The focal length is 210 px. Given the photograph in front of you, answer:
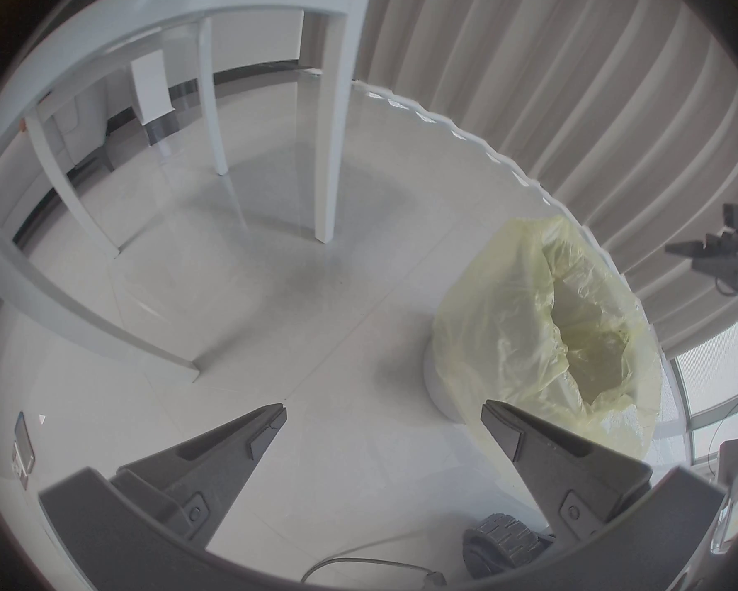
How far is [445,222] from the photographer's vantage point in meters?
0.531

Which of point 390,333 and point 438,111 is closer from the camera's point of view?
point 390,333

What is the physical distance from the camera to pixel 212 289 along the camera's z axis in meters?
0.331

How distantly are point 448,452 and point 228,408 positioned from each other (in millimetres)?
346

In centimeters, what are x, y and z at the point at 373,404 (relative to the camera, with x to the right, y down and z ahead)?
(0.6, 16.5, 30.4)

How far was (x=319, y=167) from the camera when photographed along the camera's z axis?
0.285 meters

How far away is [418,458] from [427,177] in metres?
0.727

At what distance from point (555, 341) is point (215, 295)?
0.445 m

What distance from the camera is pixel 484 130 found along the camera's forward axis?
2.919 feet

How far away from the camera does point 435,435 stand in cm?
29.5

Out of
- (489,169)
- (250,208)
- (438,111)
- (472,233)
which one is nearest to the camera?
(250,208)

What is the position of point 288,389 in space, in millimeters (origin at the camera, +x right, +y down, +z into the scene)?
(-119, 138, 290)

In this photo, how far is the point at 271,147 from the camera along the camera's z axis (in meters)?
0.554

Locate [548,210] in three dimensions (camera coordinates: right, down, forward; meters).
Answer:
(0.847, -0.411, 0.786)

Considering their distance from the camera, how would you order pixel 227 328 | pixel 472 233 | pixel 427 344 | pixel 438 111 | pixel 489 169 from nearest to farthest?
pixel 227 328 < pixel 427 344 < pixel 472 233 < pixel 489 169 < pixel 438 111

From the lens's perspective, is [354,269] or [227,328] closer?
[227,328]

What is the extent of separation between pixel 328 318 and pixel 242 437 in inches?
11.52

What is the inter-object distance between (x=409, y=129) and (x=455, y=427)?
109.6 cm

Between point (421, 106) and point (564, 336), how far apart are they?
1.396 m

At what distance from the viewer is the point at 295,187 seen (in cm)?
48.2

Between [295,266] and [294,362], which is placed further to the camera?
[295,266]

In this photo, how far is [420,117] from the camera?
950 millimetres

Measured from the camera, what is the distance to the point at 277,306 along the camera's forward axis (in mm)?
343
